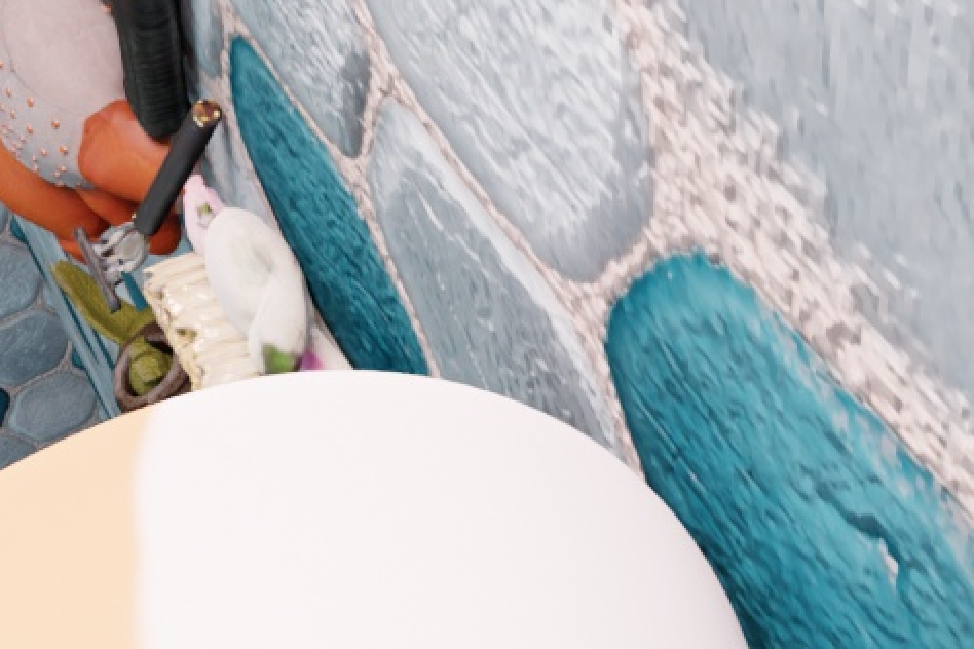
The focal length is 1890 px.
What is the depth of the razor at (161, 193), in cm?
81.5
